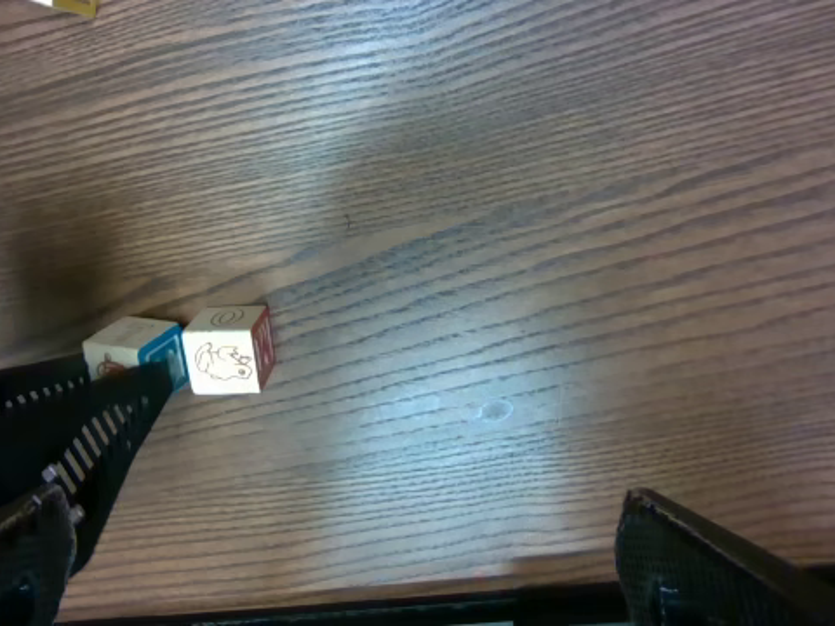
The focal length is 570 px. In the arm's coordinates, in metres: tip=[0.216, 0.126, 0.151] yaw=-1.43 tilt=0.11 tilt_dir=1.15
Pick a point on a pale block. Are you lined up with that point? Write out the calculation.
Pale block: at (228, 332)
Going straight down, the gripper lands at: (378, 258)
Gap right in the picture ≈ -0.060 m
Gap up in the picture ≈ -0.026 m
Picture right, in the arm's axes = (cos(yaw), sin(yaw)) = (cos(-1.43), sin(-1.43)) = (0.140, -0.990)
Picture up, in the arm's axes = (-sin(yaw), cos(yaw)) = (0.990, 0.140)
Move = gap right × picture right + gap up × picture up = -0.060 × (0.140, -0.990) + (-0.026) × (0.990, 0.140) = (-0.034, 0.056) m
Target = tip + move = (0.216, 0.126) + (-0.034, 0.056) = (0.182, 0.182) m
Length of the move = √((-0.034)² + 0.056²) = 0.066 m
Lined up (within 0.02 m)? 0.066 ≥ 0.02, so no
